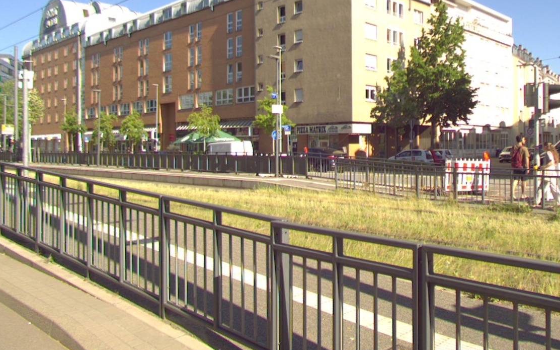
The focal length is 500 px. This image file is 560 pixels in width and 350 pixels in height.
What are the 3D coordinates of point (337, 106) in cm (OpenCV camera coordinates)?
(504, -580, 4334)

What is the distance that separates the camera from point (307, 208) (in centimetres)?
1189

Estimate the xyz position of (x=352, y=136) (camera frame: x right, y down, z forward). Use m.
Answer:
(6.59, -3.36, 44.63)

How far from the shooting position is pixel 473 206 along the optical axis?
1167 centimetres

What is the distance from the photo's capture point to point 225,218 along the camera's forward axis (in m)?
10.7

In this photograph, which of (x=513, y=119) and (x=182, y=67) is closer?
(x=182, y=67)

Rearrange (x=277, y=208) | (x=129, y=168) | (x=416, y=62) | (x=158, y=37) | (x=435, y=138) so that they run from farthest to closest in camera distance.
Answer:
(x=158, y=37)
(x=435, y=138)
(x=416, y=62)
(x=129, y=168)
(x=277, y=208)

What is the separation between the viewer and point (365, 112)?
43.3 m

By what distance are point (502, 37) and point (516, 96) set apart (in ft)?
27.6

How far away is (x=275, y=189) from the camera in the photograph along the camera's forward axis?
1633 cm

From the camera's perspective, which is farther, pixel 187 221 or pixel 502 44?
pixel 502 44

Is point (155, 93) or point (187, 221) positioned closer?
point (187, 221)

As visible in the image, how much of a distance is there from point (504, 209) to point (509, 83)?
207 feet

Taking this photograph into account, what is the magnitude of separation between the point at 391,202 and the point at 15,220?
8.19 metres

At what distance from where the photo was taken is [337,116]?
43.4 meters

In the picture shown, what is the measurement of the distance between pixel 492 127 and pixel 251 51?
109 feet

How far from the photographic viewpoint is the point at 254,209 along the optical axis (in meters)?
12.2

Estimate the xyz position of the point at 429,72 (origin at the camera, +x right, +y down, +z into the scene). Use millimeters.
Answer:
(12613, -8376, 40721)

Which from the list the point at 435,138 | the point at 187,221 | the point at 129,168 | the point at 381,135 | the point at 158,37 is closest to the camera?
the point at 187,221

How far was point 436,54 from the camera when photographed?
40.8 metres

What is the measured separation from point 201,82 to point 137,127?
875 centimetres

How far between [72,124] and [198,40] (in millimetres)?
23112

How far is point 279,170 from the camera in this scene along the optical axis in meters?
19.7
